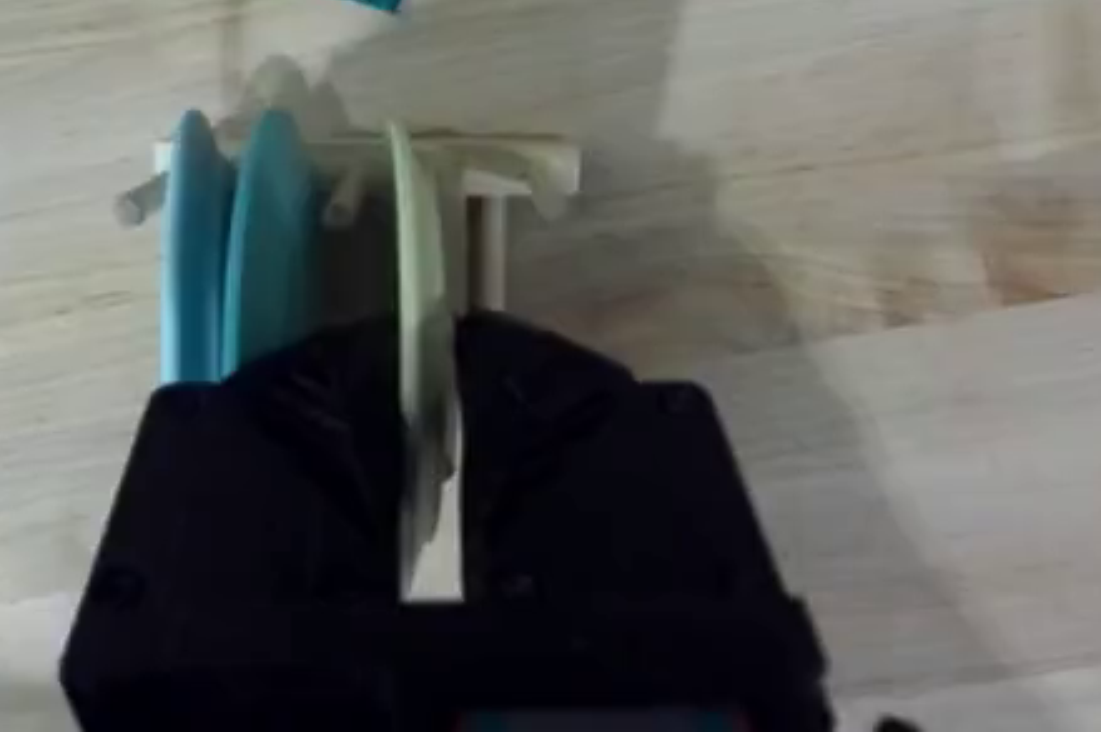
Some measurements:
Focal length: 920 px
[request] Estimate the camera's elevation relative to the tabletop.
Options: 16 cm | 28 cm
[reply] 28 cm
